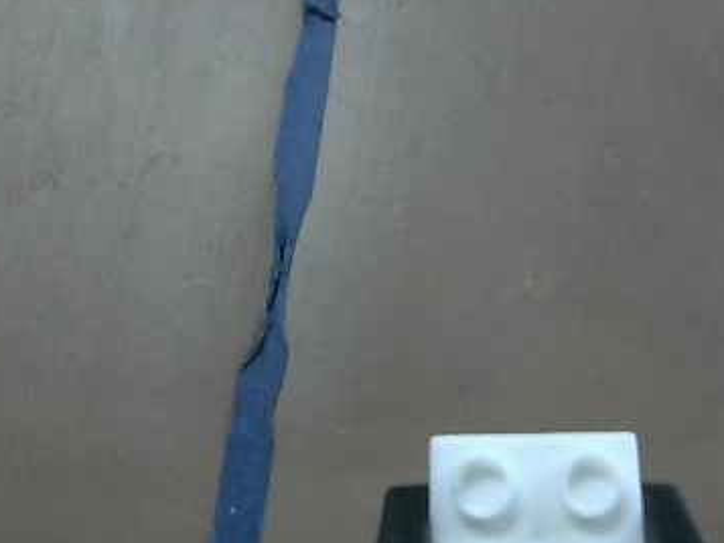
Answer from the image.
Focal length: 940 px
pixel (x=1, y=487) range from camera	20.3 cm.
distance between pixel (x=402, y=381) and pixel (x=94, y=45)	11.1 cm.
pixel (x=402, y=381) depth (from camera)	20.2 cm.
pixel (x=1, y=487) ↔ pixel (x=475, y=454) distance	10.8 cm.
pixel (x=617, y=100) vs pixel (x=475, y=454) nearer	Pixel (x=475, y=454).
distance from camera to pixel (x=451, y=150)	21.7 cm.
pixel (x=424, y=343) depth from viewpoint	20.4 cm.
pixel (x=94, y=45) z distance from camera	23.2 cm.
